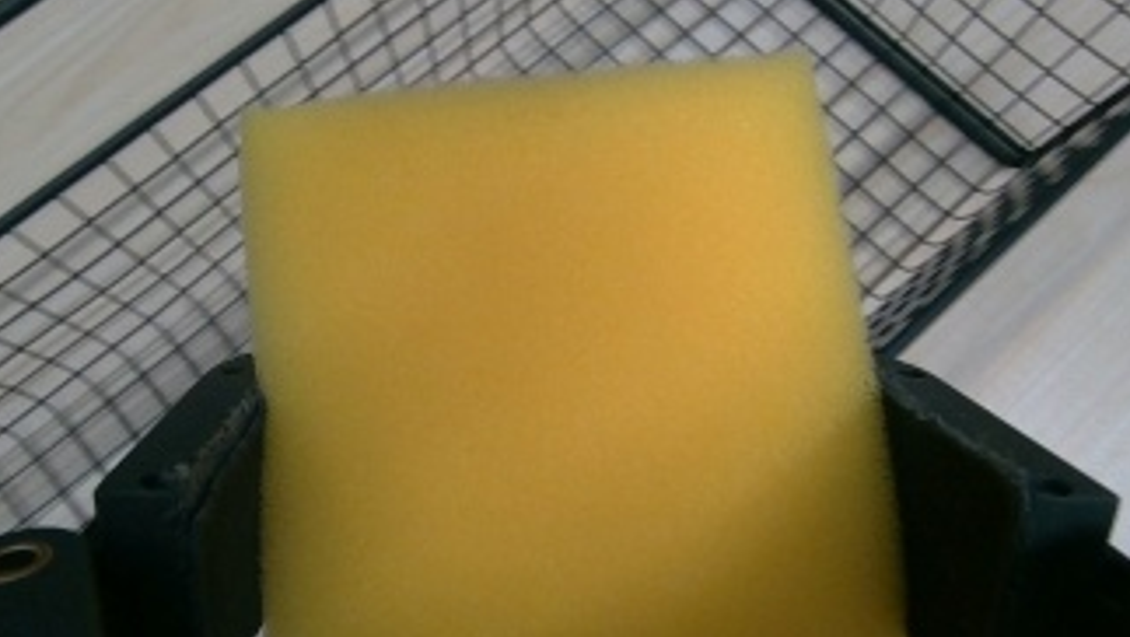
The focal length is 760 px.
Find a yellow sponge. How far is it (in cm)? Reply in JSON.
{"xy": [565, 432], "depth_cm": 8.2}
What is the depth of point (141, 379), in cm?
23.6
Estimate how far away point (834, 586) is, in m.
0.080
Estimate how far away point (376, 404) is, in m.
0.083
